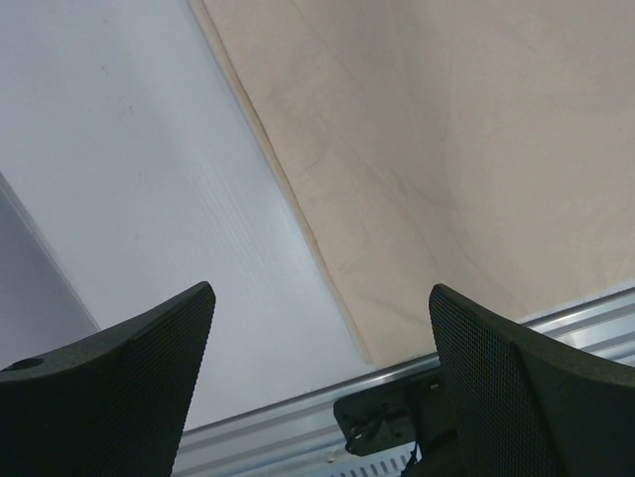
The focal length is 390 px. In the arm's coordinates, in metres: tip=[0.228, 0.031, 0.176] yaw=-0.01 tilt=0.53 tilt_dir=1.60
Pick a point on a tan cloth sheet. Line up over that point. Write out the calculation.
Tan cloth sheet: pixel (448, 139)
Where the gripper would land: (328, 199)
Error right in the picture ≈ 0.090 m
Error up in the picture ≈ 0.047 m
Picture right, in the arm's axes = (cos(yaw), sin(yaw)) = (cos(-0.01), sin(-0.01)) = (1.000, -0.010)
Picture up, in the arm's axes = (-sin(yaw), cos(yaw)) = (0.010, 1.000)
Move = error right × picture right + error up × picture up = 0.090 × (1.000, -0.010) + 0.047 × (0.010, 1.000) = (0.090, 0.046) m
Target = tip + move = (0.228, 0.031) + (0.090, 0.046) = (0.318, 0.077) m
Length of the move = √(0.090² + 0.046²) = 0.101 m
Lined up already (within 0.02 m)? 0.101 ≥ 0.02, so no
